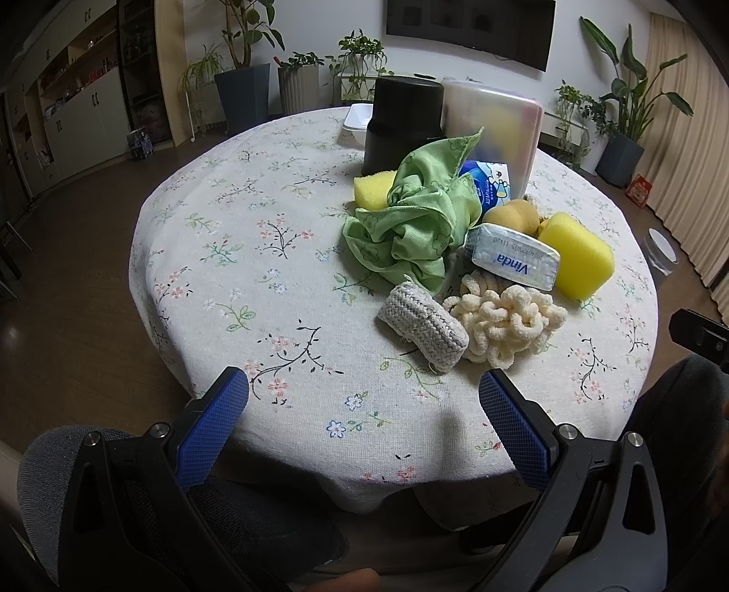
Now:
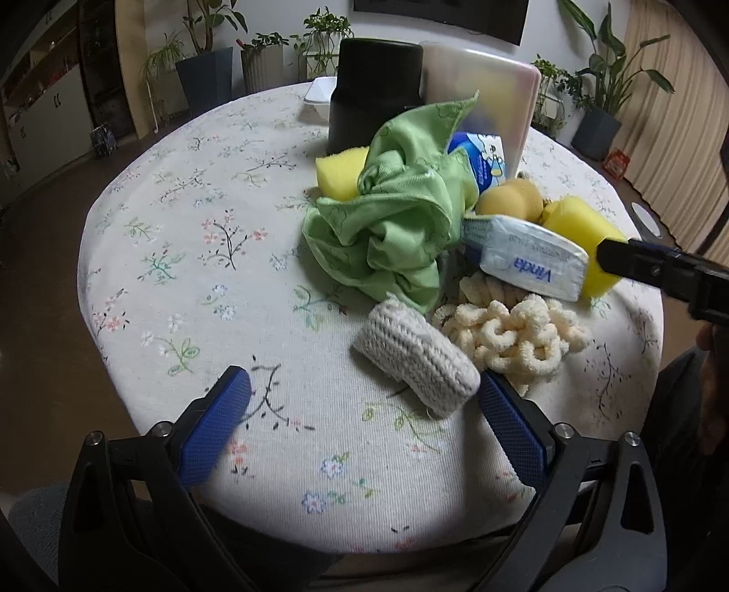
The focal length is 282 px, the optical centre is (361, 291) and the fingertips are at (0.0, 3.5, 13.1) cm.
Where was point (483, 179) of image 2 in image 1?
[489, 199]
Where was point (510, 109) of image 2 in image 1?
[516, 140]
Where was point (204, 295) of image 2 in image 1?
[261, 276]
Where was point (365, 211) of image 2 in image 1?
[391, 217]
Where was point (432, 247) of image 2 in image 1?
[438, 245]
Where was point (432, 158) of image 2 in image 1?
[444, 181]
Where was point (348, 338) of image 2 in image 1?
[374, 311]
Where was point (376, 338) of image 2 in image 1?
[394, 307]
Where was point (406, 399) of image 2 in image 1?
[414, 357]
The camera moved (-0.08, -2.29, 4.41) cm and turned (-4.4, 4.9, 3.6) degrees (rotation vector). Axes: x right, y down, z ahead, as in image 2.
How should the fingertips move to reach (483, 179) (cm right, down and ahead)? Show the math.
In image 1: (489, 199)
Lens distortion: significant, but it mostly cancels in the depth
Corrected for the turn = (489, 199) rotated by (4.4, -4.9, -3.6) degrees = (458, 171)
Disparity in x = 458 - 483 = -25 px
Pixels from centre = 458 - 361 = 97 px
Depth = (focal length * move right - pixels from centre * move ahead) / disparity = (282 * (-0.08) - 97 * 4.41) / (-25) = (-22.56 - 427.77) / (-25) = -450.33 / (-25) = 18.0 cm
Right of the camera: about 8.8 cm
Down from the camera: about -8.2 cm
From the fingertips = (right, down, depth) - fingertips = (8.8, -8.2, 18.0) - (0.0, 3.5, 13.1) = (8.8, -11.7, 4.9) cm
Between the fingers? no
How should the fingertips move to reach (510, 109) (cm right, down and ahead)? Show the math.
In image 1: (516, 140)
Lens distortion: too large to triangulate
Depth by eye: about 17.4 cm
Right of the camera: about 12.4 cm
Down from the camera: about -15.2 cm
From the fingertips = (right, down, depth) - fingertips = (12.4, -15.2, 17.4) - (0.0, 3.5, 13.1) = (12.4, -18.7, 4.3) cm
Between the fingers? no
